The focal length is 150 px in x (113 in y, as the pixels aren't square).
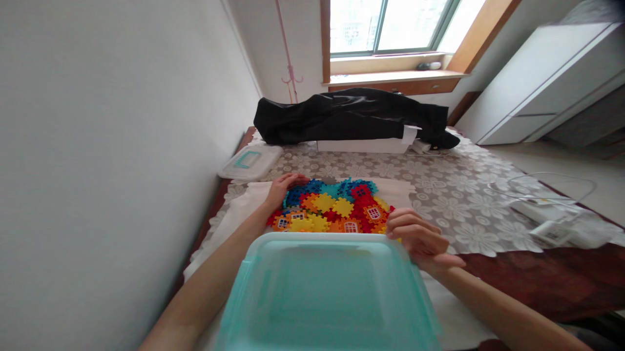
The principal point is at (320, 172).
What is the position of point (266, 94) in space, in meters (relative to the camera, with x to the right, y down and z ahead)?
(-0.490, -0.942, 1.406)

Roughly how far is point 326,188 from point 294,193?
0.293ft

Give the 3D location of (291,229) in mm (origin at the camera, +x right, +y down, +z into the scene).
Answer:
(-64, 169, 348)

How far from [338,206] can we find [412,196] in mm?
241

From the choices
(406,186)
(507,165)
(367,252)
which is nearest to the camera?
(367,252)

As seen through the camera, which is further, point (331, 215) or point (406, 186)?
point (406, 186)

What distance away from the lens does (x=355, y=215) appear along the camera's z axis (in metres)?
0.384

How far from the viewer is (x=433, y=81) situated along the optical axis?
5.488 feet

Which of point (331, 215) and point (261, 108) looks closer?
point (331, 215)

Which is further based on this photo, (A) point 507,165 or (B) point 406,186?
(A) point 507,165

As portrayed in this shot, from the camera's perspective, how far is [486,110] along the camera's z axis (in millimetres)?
1827

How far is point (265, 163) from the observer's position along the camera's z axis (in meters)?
0.595

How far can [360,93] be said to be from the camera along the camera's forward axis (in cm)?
54.7

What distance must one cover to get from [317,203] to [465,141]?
2.534ft

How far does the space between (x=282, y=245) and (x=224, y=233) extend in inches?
7.28

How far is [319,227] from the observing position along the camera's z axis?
35.1cm

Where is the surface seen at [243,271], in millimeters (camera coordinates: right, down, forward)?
(-111, 188, 223)

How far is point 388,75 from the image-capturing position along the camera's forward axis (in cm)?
176.0

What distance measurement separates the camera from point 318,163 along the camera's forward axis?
1.926ft

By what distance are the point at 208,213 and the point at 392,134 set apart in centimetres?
64.7

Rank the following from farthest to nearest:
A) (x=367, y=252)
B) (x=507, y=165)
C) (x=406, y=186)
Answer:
1. (x=507, y=165)
2. (x=406, y=186)
3. (x=367, y=252)

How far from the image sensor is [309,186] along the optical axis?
429 millimetres

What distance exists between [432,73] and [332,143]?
2.032 metres
